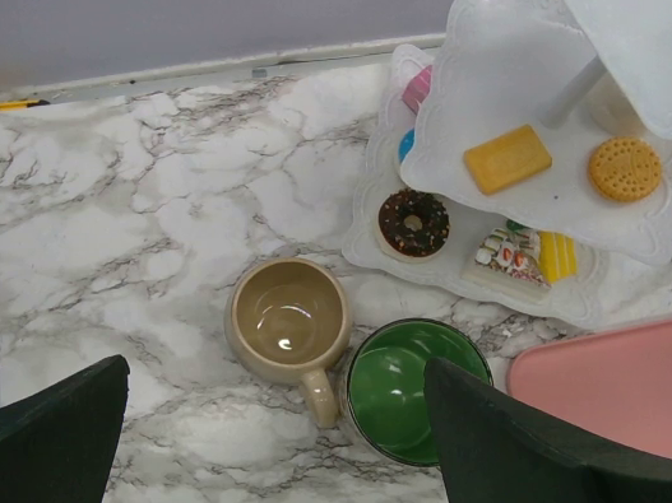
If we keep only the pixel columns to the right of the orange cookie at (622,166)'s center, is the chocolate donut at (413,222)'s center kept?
no
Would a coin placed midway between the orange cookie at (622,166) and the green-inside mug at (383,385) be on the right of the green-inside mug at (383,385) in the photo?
yes
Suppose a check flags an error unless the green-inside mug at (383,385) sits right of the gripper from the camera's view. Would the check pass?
yes
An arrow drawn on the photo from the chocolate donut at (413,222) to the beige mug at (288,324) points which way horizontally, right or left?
left
